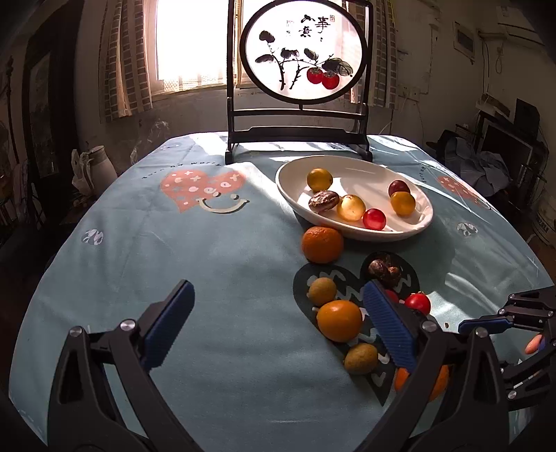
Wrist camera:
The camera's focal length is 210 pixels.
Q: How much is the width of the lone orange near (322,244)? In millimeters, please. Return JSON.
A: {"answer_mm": 46}
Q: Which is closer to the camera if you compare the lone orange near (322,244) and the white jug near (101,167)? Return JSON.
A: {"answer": "lone orange"}
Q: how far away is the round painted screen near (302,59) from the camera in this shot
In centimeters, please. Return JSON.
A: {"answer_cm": 39.8}
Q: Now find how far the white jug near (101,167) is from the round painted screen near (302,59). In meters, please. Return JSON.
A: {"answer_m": 0.872}
